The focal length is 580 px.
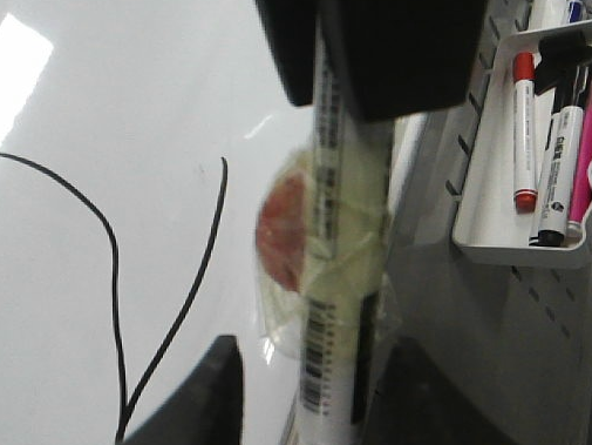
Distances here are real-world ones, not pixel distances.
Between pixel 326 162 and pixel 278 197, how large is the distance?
2.0cm

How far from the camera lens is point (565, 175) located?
1.212ft

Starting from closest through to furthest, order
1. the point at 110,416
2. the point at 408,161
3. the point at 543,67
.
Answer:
the point at 110,416, the point at 408,161, the point at 543,67

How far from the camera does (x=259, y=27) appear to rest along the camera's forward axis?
11.10 inches

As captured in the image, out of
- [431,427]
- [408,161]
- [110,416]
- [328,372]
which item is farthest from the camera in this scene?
[408,161]

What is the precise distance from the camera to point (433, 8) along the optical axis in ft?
0.28

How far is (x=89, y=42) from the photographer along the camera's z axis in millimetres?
263

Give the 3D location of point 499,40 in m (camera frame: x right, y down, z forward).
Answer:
(0.168, -0.149, 0.471)

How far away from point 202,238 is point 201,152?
0.04m

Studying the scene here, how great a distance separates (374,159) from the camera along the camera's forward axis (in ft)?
0.32

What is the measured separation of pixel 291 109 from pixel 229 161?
0.04 meters

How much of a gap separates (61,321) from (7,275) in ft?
0.09

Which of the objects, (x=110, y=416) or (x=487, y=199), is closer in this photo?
(x=110, y=416)

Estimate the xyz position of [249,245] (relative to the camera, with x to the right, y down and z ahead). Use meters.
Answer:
(-0.020, 0.010, 0.244)

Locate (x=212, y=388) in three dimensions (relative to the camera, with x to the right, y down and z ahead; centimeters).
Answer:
(-1.3, 2.5, 8.9)

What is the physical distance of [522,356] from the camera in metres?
0.48

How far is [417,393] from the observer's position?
90mm

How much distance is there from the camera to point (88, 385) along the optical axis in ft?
0.71

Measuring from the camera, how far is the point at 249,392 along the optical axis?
3.70 inches

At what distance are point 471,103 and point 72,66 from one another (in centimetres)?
29.4

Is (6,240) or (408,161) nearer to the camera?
(6,240)

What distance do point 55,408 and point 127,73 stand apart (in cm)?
14.2

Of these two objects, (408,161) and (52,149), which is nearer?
(52,149)
